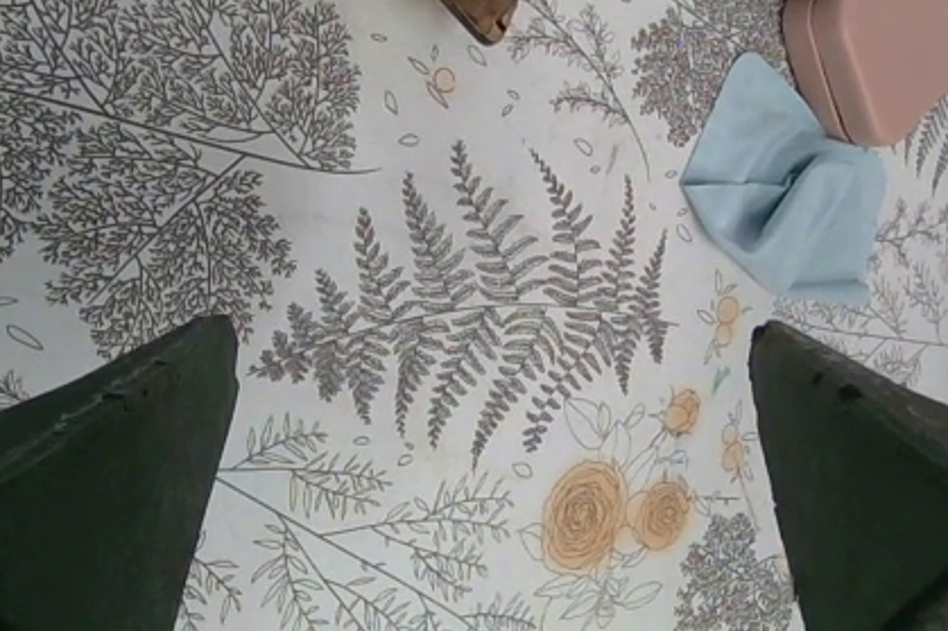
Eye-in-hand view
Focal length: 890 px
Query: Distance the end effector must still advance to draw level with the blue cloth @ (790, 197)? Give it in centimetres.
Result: Still 15.1 centimetres.
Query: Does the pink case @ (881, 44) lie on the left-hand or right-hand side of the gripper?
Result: Right, I think.
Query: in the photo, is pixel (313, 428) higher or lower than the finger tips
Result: Pixel (313, 428) is lower in the photo.
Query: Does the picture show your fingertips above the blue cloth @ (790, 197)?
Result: No.
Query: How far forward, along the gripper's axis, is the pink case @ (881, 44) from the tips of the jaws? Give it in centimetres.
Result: It's 19.7 centimetres.
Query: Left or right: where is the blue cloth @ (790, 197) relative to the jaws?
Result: Confirmed: right.
